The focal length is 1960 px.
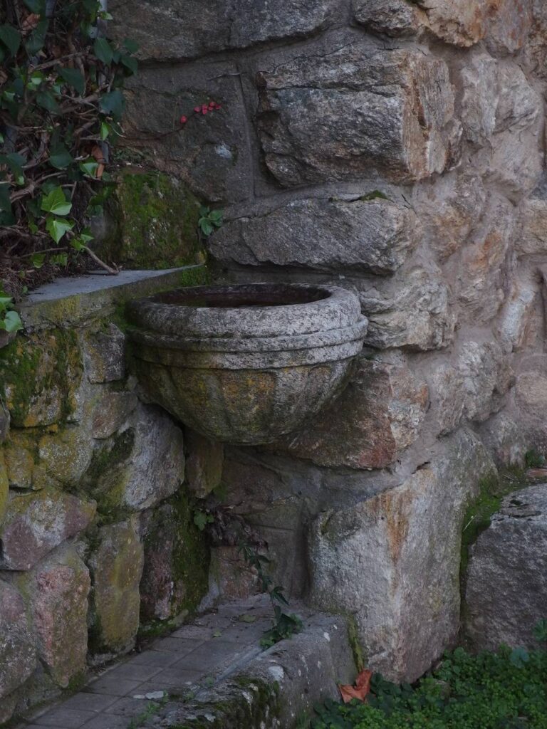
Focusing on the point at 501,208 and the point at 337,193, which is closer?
the point at 337,193

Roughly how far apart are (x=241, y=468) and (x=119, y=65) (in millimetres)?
1315

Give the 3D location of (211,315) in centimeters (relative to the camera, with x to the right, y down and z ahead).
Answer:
(-13, -11, 429)

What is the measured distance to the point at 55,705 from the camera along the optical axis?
4258mm

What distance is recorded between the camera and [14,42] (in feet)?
13.1

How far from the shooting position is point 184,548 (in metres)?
5.35

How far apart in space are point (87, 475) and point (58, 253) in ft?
1.82

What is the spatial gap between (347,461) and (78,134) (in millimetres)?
1170

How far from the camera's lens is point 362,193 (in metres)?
5.05

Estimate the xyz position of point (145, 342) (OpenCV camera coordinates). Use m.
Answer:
(-0.29, -0.05, 4.50)

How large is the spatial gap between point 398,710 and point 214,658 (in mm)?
525

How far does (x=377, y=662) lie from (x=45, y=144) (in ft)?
5.72

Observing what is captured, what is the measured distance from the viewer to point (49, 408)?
13.8 feet

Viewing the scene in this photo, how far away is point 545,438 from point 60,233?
2676 mm

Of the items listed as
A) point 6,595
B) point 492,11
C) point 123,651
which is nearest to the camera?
point 6,595

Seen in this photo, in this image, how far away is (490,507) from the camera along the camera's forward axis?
18.8ft

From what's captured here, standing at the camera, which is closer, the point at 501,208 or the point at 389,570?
the point at 389,570

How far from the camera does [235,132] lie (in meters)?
5.36

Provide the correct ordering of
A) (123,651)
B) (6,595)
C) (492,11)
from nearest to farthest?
(6,595) → (123,651) → (492,11)

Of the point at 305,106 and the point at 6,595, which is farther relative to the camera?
the point at 305,106

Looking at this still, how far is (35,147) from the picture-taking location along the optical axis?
443cm

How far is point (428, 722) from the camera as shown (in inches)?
193

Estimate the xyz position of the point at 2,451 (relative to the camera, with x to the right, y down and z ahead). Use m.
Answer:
(-0.56, 0.18, 4.02)
